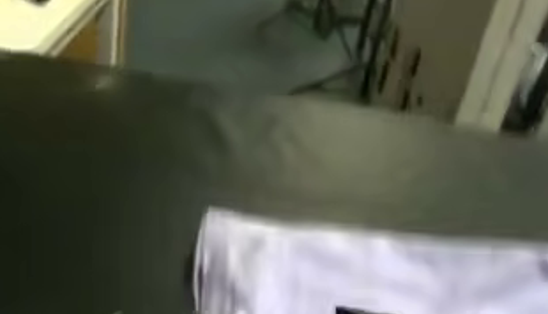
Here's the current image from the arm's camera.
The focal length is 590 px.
Between point <228, 212> and point <59, 41>, the lens is nearest to point <228, 212>.
Along the camera's viewing axis, point <522, 293> is 41.0 cm out.
Point <372, 60> lies at roughly 245.6 cm from the camera.
From the lens, point <57, 136> is about 49.2 cm away.
Measured point to point, point <228, 212> and point <147, 261> are 8.8 cm apart.
Comparing point <310, 7> with point <147, 261>, the nearer to the camera is point <147, 261>.
The actual distance between point <59, 41> and point <57, 136> is close to 31.9 cm.
